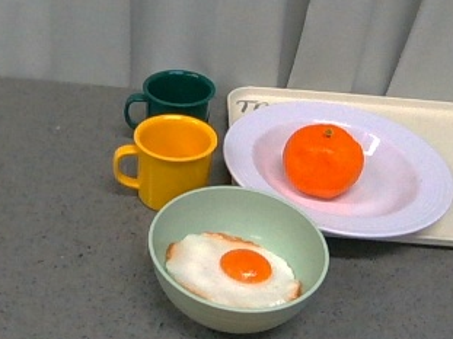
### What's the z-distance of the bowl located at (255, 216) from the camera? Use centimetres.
Roughly 49.1 cm from the viewpoint.

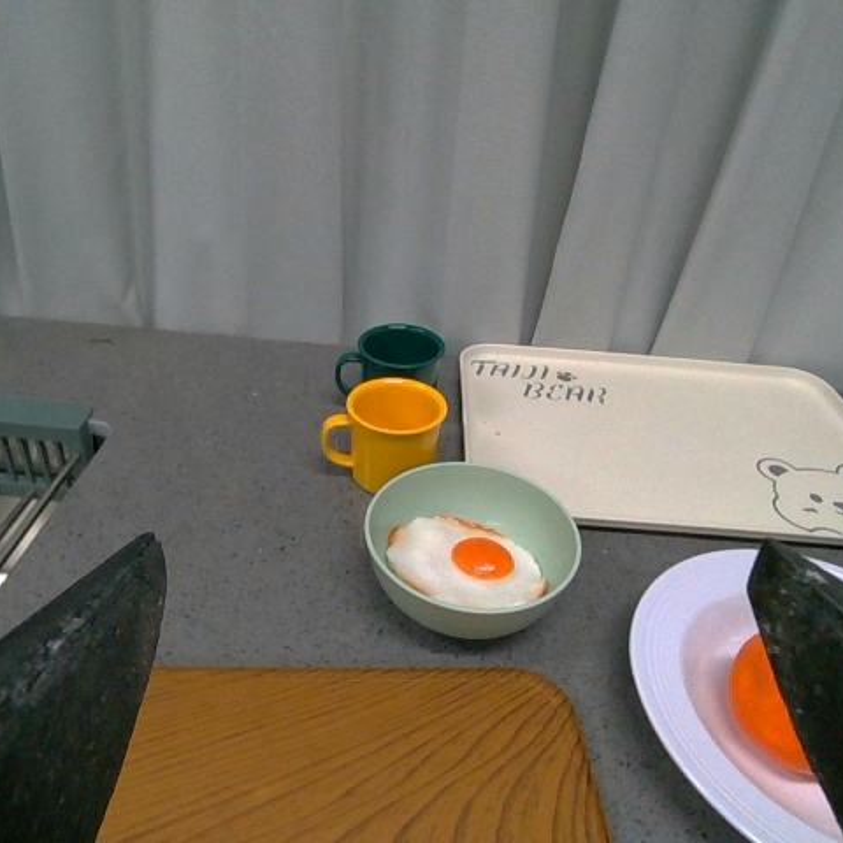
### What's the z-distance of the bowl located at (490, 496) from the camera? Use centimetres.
Roughly 49.2 cm from the viewpoint.

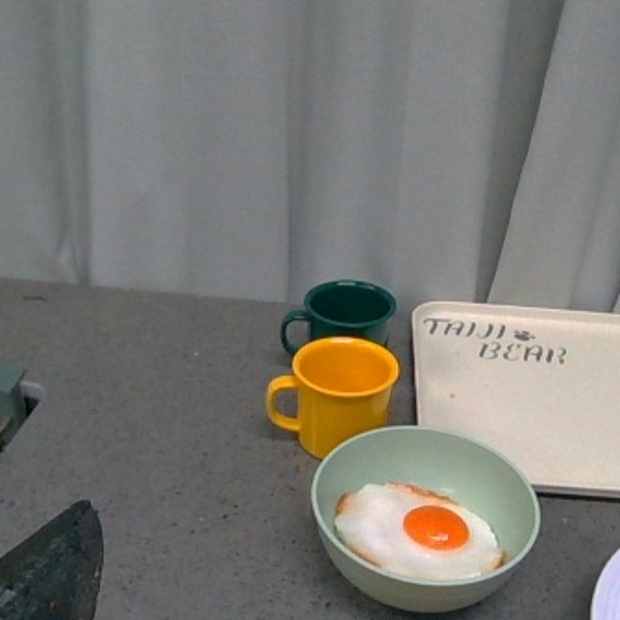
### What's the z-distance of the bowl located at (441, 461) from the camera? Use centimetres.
Roughly 49.2 cm from the viewpoint.

